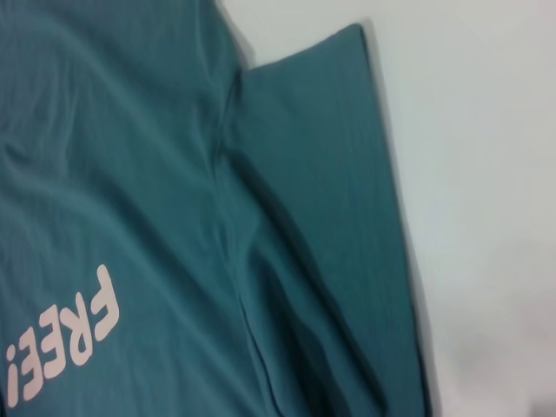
In this image, the depth of point (x=248, y=18) is roughly 30.8 centimeters.
The 3D distance between point (x=479, y=265) and point (x=182, y=142) comes to 19.5 centimeters.
In camera coordinates, point (x=101, y=200) has a depth of 38.1 centimeters.
In terms of distance to the camera, between point (x=294, y=174) and point (x=12, y=43) the larger belongs to point (x=12, y=43).
